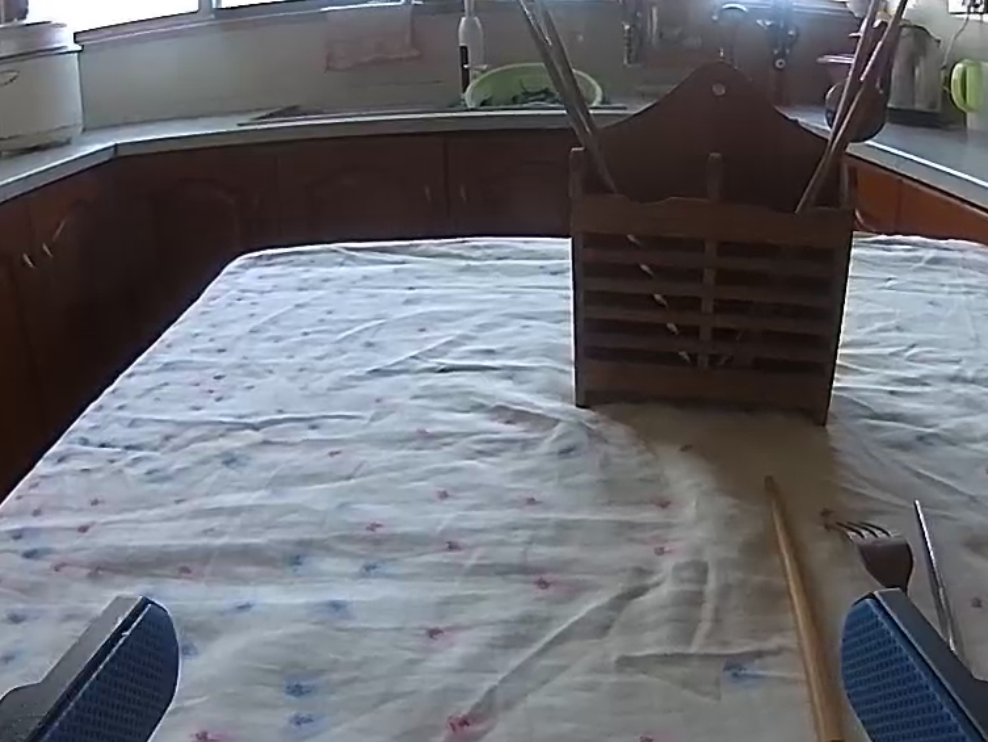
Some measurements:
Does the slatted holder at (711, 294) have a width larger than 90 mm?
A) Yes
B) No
A)
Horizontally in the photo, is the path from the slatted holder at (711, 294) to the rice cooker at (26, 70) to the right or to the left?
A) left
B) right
A)
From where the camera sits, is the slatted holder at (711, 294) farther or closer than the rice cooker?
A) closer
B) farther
A)
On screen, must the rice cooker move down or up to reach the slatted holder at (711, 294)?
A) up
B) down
B)
